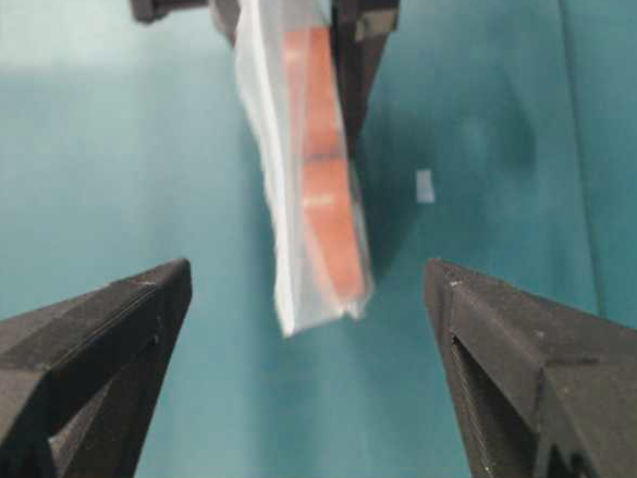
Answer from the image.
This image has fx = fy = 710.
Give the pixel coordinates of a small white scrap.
425,187
